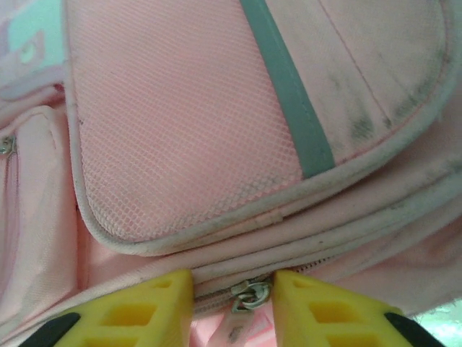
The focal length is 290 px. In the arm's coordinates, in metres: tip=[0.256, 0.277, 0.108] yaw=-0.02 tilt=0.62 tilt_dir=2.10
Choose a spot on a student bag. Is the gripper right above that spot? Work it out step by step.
Student bag: at (188, 144)
Where the gripper would land: (233, 284)
Gap right in the image ≈ -0.014 m
Gap up in the image ≈ 0.046 m
Image right, in the arm's axes = (cos(yaw), sin(yaw)) = (cos(-0.02), sin(-0.02)) = (1.000, -0.020)
Image up, in the arm's axes = (-sin(yaw), cos(yaw)) = (0.020, 1.000)
Move = gap right × image right + gap up × image up = -0.014 × (1.000, -0.020) + 0.046 × (0.020, 1.000) = (-0.013, 0.046) m
Goal = tip + move = (0.256, 0.277) + (-0.013, 0.046) = (0.243, 0.323) m
Length of the move = √((-0.013)² + 0.046²) = 0.048 m
Lined up (within 0.02 m)? 0.048 ≥ 0.02, so no
